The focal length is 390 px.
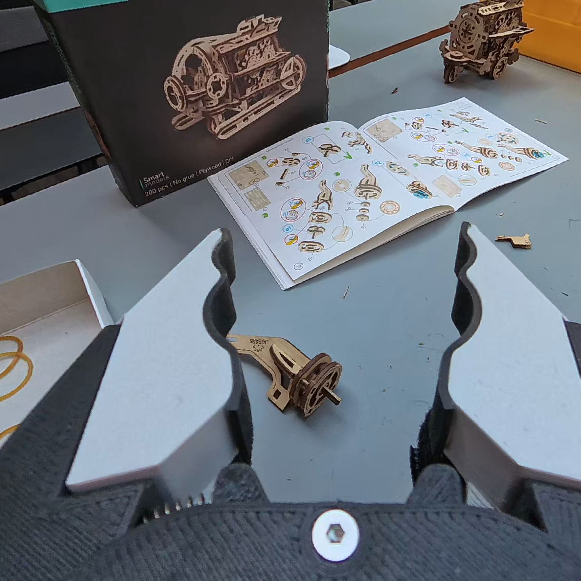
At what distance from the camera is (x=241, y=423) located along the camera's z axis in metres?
0.079

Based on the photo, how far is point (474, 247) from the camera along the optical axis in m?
0.108

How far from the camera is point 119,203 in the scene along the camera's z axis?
323mm

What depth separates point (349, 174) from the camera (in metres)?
0.306

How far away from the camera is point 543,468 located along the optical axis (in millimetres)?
58

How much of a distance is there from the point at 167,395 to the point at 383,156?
0.984ft

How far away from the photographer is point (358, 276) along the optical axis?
10.40 inches

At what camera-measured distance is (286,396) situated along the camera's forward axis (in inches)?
8.28

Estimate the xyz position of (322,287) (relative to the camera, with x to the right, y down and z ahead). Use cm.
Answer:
(2.3, -0.3, 26.0)

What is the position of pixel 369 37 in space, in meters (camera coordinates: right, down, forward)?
(0.116, -0.365, 0.530)

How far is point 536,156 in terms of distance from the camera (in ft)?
1.103

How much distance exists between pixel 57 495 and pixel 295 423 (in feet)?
0.495

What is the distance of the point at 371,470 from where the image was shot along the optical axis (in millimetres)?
191

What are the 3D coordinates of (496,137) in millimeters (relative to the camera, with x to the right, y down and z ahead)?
(208, -154, 358)
